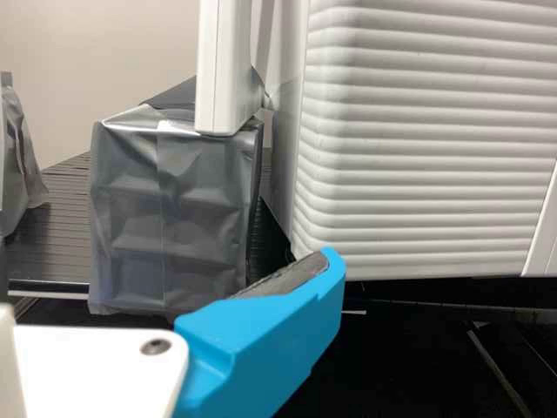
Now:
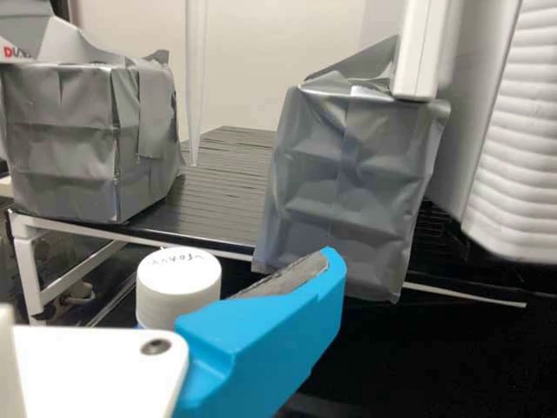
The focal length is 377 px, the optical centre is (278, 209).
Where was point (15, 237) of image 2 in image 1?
out of view
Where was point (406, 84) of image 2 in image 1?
[204, 122]
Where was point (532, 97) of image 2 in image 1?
[316, 131]
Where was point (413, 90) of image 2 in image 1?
[211, 127]
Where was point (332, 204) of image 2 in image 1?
[160, 238]
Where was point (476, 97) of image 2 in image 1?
[291, 125]
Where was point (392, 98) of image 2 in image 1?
[198, 133]
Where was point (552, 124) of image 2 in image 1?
[331, 156]
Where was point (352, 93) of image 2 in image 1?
[158, 128]
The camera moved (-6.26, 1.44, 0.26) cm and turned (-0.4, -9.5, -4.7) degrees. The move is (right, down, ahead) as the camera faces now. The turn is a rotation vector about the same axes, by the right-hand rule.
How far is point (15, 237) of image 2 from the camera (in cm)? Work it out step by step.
In image 1: out of view, so can't triangulate
Depth ≈ 31.6 cm
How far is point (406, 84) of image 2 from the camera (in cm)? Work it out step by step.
In image 1: (204, 122)
Lens distortion: small
Without the rotation = (204, 122) rotated by (0.4, 9.5, 4.7) degrees = (275, 118)
Shift in x = 275 − 406 = -131 px
Pixels from centre = 275 − 278 = -3 px
Depth = (focal length × move right − pixels from centre × move ahead) ÷ shift = (377 × (-6.26) − (-3) × 0.26) ÷ (-131) = (-2360.02 − (-0.78)) ÷ (-131) = -2359.24 ÷ (-131) = 18.0 cm
